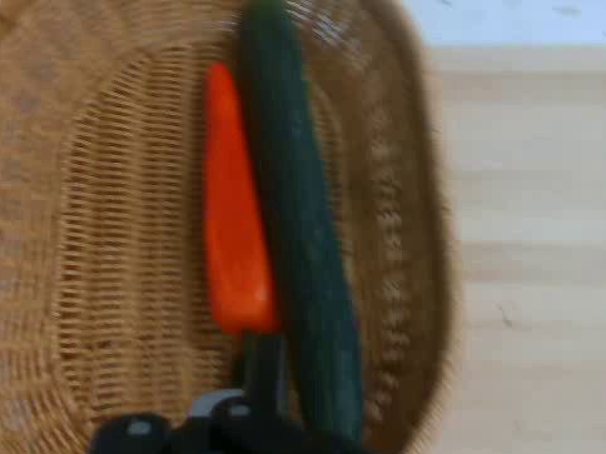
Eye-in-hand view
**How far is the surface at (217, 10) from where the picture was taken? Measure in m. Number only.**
0.477

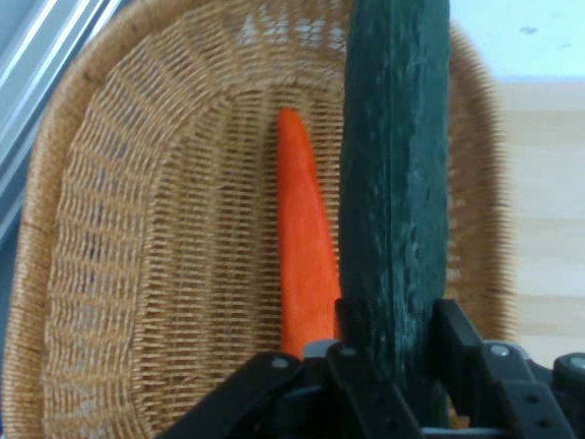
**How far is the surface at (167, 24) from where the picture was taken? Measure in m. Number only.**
0.371

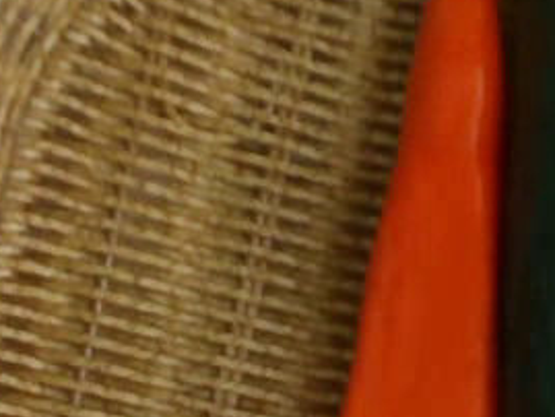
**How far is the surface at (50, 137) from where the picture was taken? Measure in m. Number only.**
0.285

